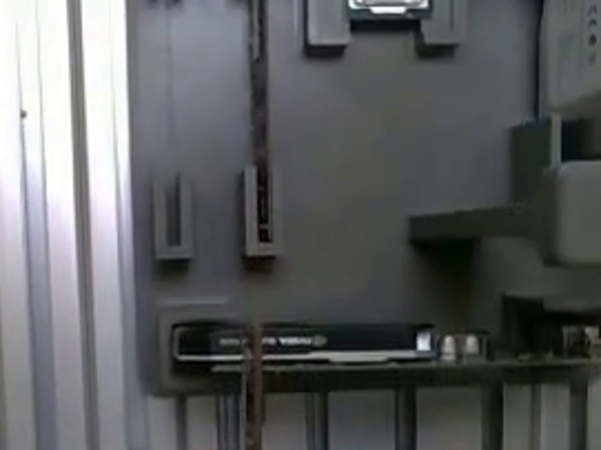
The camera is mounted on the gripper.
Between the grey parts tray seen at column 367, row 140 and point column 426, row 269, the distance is 60 mm.
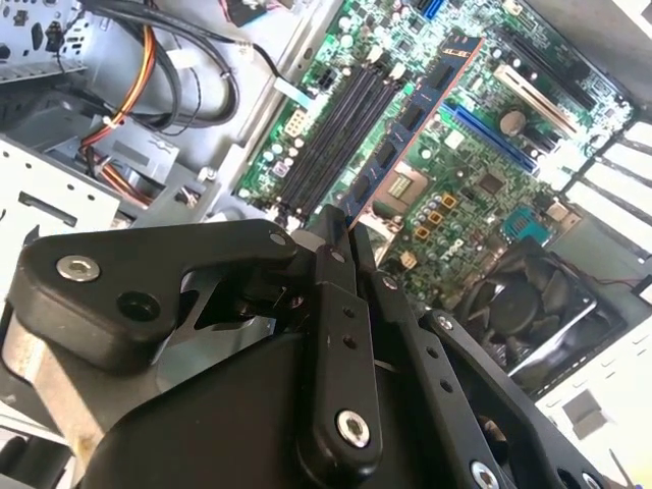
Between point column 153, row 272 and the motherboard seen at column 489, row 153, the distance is 325 mm.
